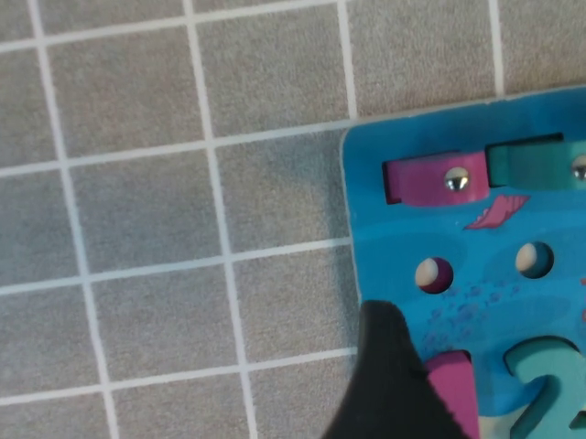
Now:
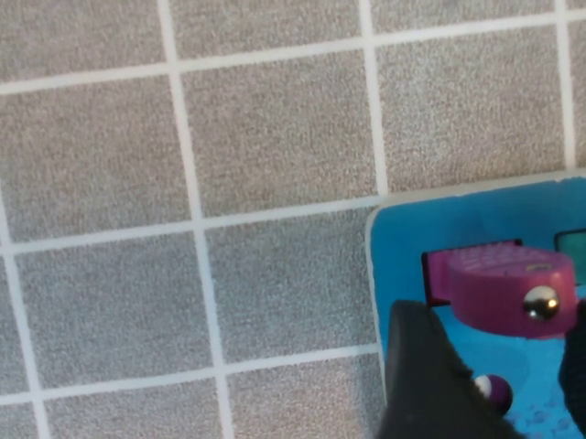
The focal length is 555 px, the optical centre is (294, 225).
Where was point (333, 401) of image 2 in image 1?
[315, 282]
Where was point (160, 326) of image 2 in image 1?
[181, 224]
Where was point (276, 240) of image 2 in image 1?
[270, 156]
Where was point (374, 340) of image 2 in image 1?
[347, 235]
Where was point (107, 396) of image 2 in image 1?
[141, 278]
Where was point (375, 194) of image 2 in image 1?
[347, 118]
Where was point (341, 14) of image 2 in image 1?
out of view
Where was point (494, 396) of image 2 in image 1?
[439, 277]
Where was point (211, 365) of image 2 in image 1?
[220, 254]
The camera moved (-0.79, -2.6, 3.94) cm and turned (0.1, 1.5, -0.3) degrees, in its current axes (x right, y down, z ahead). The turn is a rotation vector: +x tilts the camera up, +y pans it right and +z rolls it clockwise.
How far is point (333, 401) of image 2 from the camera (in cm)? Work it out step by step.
Same point in image 1: (315, 282)
Lens distortion: small
With the camera's turn undone = (315, 282) rotated by (-0.1, -1.5, 0.3) degrees = (300, 283)
Parallax in y = 283 - 401 = -118 px
Pixels from centre = 283 - 225 = 58 px
Depth = (focal length · move down - pixels from centre · move ahead) / parallax = (555 · (-2.6) - 58 · 3.94) / (-118) = (-1443 - 228.52) / (-118) = -1671.52 / (-118) = 14.2 cm
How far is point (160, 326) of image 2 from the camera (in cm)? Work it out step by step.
Same point in image 1: (181, 224)
Lens distortion: small
With the camera's turn undone = (181, 224) rotated by (-0.1, -1.5, 0.3) degrees = (166, 224)
Parallax in y = 224 - 326 = -102 px
Pixels from centre = 224 - 225 = -1 px
Depth = (focal length · move down - pixels from centre · move ahead) / parallax = (555 · (-2.6) - (-1) · 3.94) / (-102) = (-1443 - (-3.94)) / (-102) = -1439.06 / (-102) = 14.1 cm
